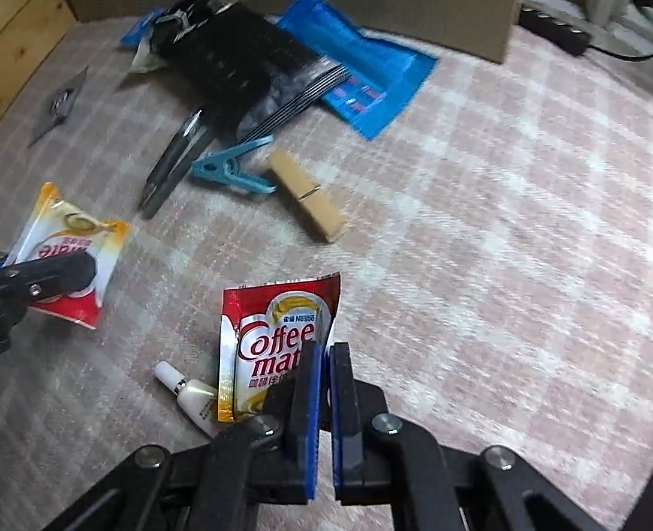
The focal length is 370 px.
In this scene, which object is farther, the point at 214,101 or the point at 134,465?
the point at 214,101

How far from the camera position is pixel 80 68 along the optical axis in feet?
0.973

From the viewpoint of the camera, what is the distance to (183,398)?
162 millimetres

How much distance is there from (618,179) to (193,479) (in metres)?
0.239

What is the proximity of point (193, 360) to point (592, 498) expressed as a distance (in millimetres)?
216

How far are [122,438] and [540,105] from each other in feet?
1.038

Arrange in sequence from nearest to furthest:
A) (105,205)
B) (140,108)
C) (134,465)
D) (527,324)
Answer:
1. (134,465)
2. (527,324)
3. (105,205)
4. (140,108)

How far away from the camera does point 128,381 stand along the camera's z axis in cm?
17.9

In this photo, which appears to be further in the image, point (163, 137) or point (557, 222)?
point (163, 137)

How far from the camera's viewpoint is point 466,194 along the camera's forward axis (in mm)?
176

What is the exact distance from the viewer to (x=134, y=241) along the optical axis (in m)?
0.205

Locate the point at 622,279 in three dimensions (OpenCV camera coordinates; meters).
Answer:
(0.153, 0.009, 0.146)

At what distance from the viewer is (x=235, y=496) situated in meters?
0.056

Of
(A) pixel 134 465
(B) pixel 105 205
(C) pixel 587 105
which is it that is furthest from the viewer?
(B) pixel 105 205

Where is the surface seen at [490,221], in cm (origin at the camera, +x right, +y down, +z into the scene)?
(8.1, -2.1, 16.9)

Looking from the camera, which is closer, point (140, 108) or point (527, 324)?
point (527, 324)

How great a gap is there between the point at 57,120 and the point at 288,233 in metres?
0.284

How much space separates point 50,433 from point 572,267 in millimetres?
329

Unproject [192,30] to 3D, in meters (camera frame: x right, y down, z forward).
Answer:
(-0.106, -0.183, 0.233)

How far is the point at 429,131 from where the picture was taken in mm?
190

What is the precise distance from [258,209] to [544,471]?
19.8 centimetres

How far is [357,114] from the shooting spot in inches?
7.88

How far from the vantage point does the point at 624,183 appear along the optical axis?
15.9 cm
